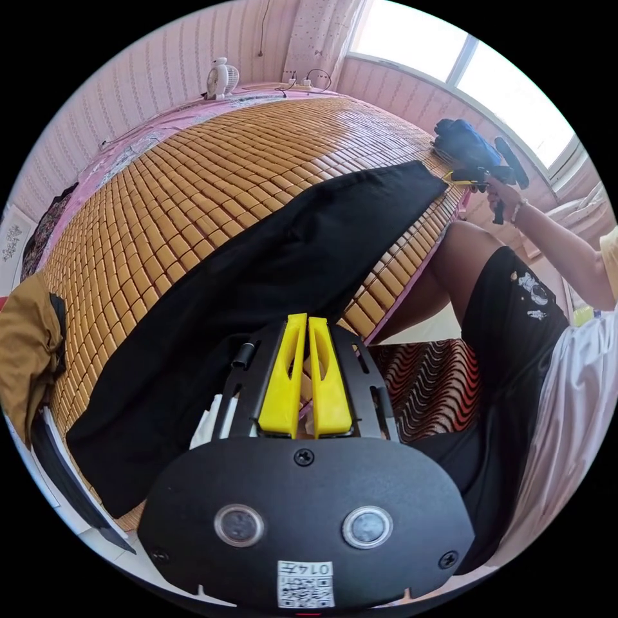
(1) Check if the point at (x=353, y=322) is closer to camera than the point at (x=362, y=382).
Solution: No.
(2) Tell me the distance between the camera and the point at (x=208, y=190). Report lengths in millimeters.
Solution: 250mm.
(3) Which is farther out, the point at (x=272, y=160) or the point at (x=432, y=402)?
Solution: The point at (x=272, y=160).
(4) Estimate depth: the point at (x=411, y=226). Report lengths in millimeters.
Solution: 272mm.
(5) Depth to the point at (x=334, y=168), please. Report lengths in millimeters.
Solution: 290mm.
